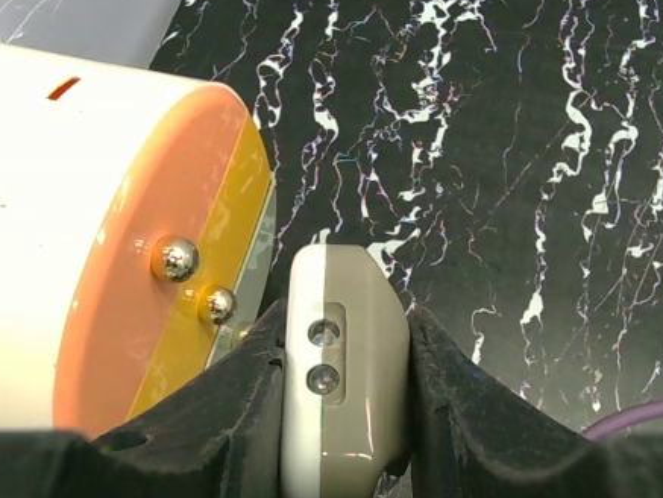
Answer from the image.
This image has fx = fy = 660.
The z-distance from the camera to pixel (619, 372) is 48.2 centimeters.
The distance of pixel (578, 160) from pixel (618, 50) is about 12.5 centimeters.
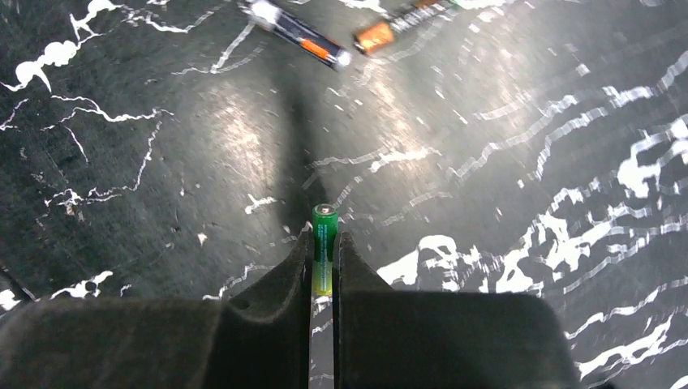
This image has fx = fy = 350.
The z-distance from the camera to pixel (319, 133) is 16.3 centimeters.
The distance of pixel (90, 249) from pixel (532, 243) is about 23.4 centimeters.
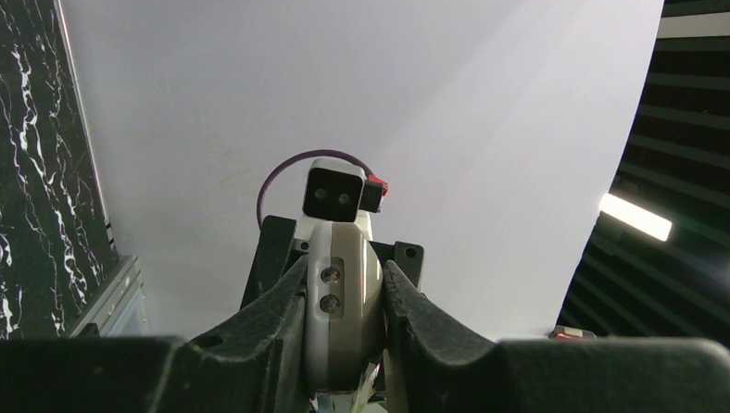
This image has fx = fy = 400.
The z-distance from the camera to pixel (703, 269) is 209.0 centimeters.
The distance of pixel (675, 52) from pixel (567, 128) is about 216.7 centimeters.
